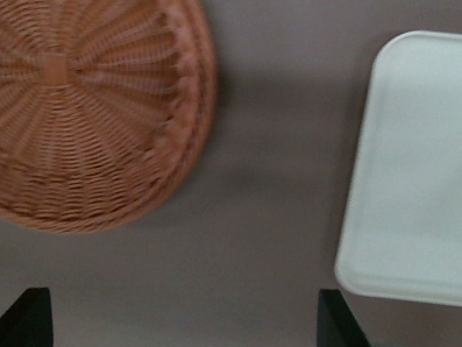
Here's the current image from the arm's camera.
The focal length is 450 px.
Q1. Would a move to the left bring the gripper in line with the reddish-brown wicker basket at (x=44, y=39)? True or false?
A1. true

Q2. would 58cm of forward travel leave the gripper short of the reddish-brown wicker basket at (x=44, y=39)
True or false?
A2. false

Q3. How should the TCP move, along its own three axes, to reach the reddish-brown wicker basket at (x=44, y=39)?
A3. left by 14.6cm / up by 11.0cm / forward by 26.5cm

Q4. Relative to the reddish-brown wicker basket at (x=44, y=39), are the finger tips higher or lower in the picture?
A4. lower

